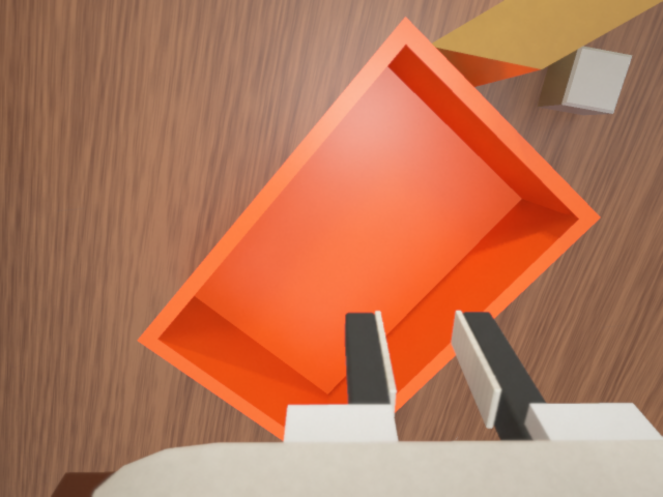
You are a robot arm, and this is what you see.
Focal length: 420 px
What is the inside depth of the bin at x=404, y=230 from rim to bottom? about 43 mm
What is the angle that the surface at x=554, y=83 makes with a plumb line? about 0°
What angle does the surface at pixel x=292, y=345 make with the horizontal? about 0°
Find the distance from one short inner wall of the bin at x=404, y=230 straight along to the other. about 132 mm
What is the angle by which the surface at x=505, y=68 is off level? about 90°
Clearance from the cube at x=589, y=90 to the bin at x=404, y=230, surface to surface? about 27 mm
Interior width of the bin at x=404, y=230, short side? about 84 mm
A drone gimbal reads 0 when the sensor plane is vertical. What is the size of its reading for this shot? about 74°
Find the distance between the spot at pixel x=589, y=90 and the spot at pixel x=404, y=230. about 89 mm
